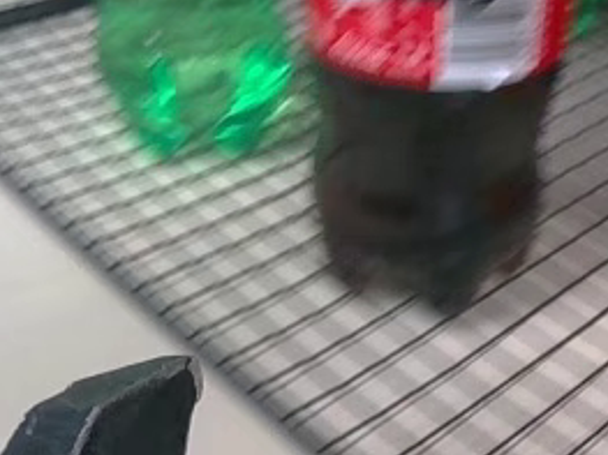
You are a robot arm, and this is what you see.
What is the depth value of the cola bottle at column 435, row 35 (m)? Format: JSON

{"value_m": 0.194}

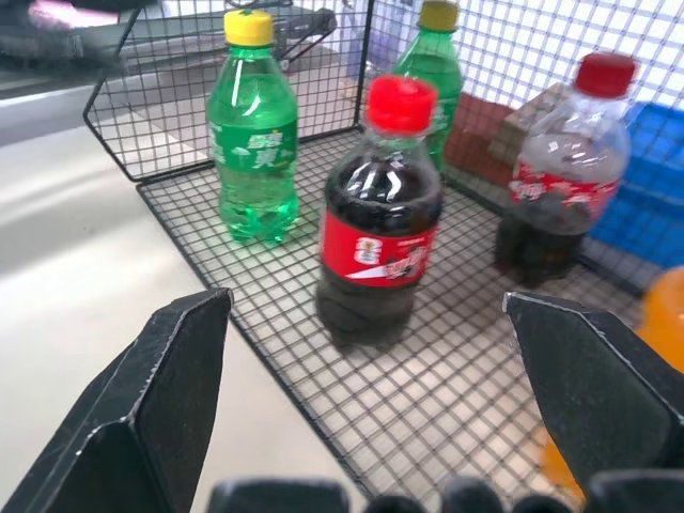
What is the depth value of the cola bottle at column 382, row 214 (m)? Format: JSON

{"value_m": 0.201}

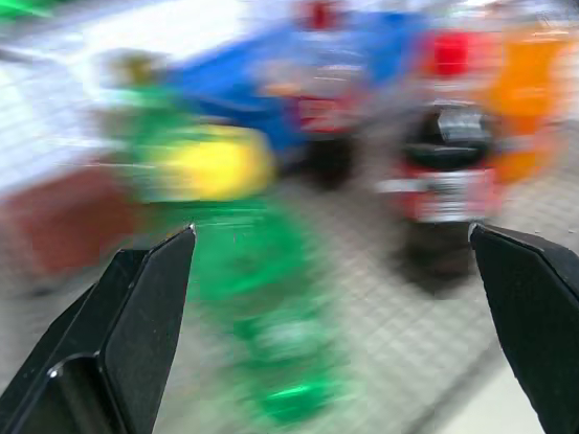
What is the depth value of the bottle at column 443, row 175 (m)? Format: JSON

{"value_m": 0.219}

